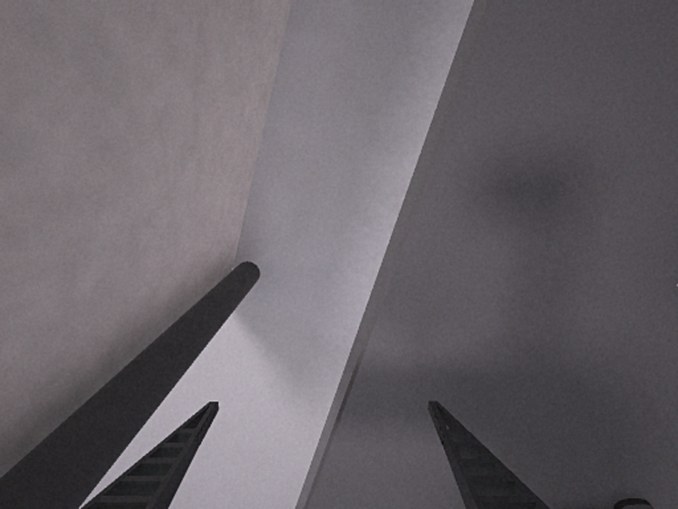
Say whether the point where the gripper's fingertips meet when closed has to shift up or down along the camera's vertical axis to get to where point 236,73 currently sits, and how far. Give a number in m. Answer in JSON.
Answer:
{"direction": "up", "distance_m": 0.477}

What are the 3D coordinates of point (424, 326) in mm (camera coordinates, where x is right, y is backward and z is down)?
(45, -166, 38)

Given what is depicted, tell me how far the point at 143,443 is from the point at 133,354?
108.9 cm

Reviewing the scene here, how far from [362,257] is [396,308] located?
97.0cm

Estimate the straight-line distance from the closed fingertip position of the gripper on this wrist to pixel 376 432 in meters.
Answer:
0.055

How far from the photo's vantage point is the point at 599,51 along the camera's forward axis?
0.430 feet

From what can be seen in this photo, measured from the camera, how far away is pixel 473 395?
0.176 meters

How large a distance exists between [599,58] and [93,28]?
0.442 m

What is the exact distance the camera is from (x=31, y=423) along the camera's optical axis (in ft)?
1.312

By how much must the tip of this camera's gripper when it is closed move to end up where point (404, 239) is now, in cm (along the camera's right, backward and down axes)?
(4.0, -0.3, -8.0)

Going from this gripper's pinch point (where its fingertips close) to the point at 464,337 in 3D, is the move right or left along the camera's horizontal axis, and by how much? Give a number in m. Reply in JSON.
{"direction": "right", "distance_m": 0.074}

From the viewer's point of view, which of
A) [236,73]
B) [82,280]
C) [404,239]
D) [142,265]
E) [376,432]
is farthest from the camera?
[236,73]

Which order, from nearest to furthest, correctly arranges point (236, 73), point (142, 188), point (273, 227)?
1. point (142, 188)
2. point (236, 73)
3. point (273, 227)

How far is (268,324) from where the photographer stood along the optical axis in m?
1.207

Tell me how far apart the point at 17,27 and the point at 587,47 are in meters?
0.405

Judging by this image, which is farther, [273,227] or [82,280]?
[273,227]

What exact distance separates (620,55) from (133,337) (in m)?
0.724

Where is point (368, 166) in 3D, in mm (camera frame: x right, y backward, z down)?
(100, -1048, -296)

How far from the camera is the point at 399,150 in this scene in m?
1.033

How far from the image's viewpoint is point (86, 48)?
0.325 meters

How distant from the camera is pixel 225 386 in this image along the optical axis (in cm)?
128.5

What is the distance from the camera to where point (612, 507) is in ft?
0.642

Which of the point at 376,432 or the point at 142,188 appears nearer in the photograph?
the point at 376,432

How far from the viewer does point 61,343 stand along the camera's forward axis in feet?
1.352

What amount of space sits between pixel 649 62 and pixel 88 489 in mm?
623

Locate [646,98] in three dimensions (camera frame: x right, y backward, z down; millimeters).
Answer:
(134, -135, -67)
